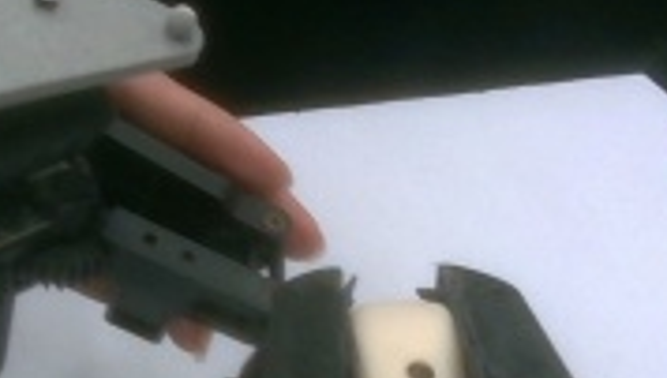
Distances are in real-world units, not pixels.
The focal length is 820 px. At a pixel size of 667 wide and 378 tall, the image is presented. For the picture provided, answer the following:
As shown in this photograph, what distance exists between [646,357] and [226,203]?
0.757 ft

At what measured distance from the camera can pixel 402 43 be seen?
3.894ft

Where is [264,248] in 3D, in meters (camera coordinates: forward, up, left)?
(0.220, -0.017, 0.019)

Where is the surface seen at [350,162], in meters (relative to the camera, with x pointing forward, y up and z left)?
(0.469, 0.014, -0.009)

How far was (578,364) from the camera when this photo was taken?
0.349 metres

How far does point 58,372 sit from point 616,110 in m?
0.381

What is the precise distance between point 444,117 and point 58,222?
1.173ft

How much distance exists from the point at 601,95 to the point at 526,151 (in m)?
0.096

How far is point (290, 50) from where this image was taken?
1.097 m

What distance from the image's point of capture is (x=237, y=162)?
23.7 cm

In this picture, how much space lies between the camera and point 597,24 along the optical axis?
4.570 ft

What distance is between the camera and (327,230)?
41.8 cm

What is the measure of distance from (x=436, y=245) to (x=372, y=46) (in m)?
0.783

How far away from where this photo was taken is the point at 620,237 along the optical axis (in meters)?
0.425

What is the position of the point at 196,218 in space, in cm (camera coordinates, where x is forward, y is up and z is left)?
(21.3, -0.8, 3.6)

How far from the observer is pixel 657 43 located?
148.4 centimetres

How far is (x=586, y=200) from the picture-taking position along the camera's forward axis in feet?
1.479
